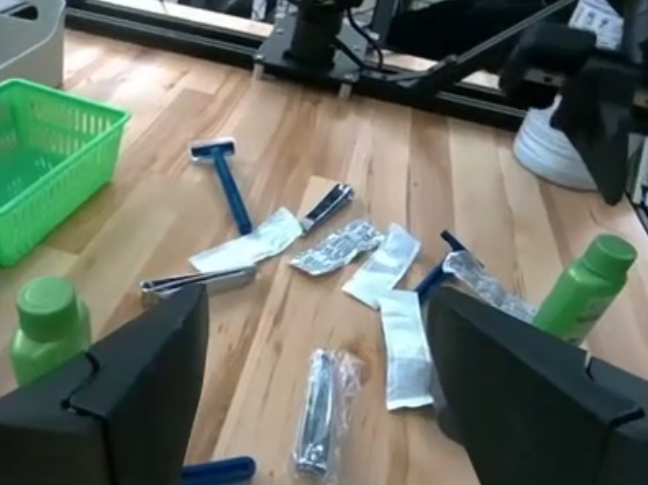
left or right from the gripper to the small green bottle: left
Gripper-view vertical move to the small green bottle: down
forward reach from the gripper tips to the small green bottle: 8 centimetres
